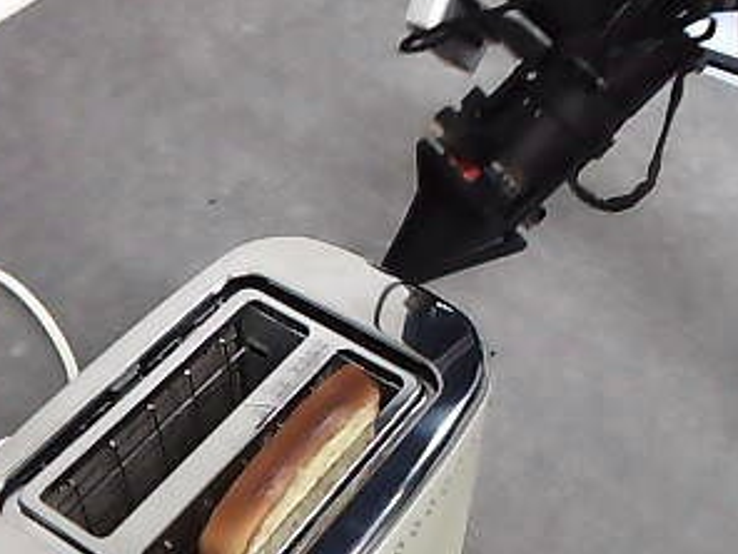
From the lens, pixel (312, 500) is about 449 millimetres away.
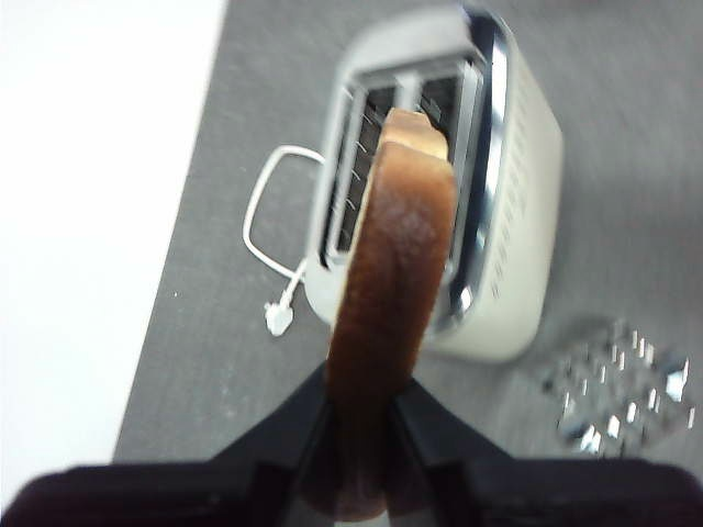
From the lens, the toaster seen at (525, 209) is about 388 millimetres away.
